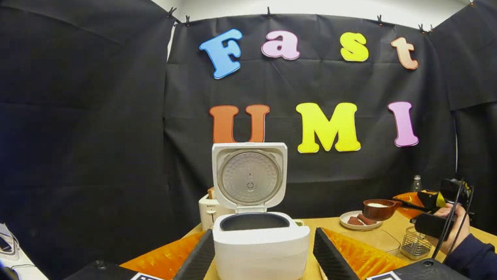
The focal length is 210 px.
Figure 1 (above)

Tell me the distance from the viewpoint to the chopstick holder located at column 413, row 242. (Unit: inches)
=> 15.4 inches from the camera.
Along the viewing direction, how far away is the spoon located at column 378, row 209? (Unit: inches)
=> 15.4 inches.
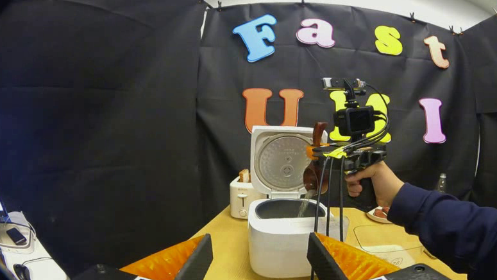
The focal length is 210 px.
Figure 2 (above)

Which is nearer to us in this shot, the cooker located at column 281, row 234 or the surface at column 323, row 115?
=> The cooker located at column 281, row 234 is closer to the camera.
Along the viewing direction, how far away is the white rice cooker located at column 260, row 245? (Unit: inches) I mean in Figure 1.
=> Around 14.2 inches.
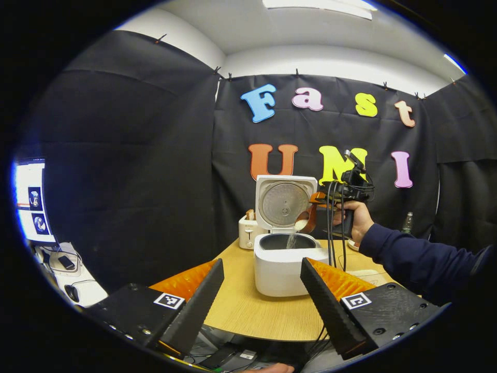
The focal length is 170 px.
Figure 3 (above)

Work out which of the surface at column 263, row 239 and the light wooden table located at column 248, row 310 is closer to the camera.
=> The light wooden table located at column 248, row 310 is closer to the camera.
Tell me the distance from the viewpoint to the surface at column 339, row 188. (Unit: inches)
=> Close to 14.3 inches.
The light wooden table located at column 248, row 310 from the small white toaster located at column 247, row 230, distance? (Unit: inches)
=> I'd say 17.4 inches.
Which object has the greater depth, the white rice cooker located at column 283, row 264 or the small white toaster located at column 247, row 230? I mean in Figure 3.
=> Looks like the small white toaster.
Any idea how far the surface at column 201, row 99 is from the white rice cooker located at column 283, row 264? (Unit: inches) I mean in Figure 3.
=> About 45.4 inches.
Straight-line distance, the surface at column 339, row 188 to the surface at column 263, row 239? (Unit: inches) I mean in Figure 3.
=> Roughly 12.8 inches in a straight line.
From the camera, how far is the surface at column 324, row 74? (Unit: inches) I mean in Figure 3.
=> It's roughly 37.1 inches from the lens.
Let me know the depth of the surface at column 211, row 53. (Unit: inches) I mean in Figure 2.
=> About 43.8 inches from the camera.
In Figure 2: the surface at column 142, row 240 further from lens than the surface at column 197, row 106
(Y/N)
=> N
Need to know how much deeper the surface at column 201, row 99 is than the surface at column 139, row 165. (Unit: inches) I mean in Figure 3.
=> About 10.8 inches further away.
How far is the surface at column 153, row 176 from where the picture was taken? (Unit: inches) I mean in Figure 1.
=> The camera is 38.8 inches from the surface at column 153, row 176.
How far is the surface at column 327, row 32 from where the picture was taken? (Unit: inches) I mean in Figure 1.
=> About 43.3 inches from the camera.
